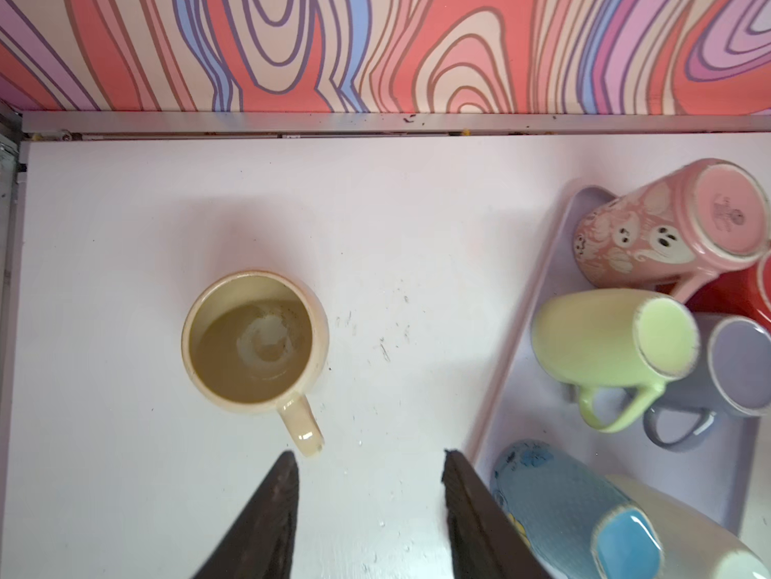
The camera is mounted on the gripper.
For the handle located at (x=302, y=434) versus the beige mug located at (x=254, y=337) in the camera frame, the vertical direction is down.
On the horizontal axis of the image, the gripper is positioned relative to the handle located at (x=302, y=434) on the right.
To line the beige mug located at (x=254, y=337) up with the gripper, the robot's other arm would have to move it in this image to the right.
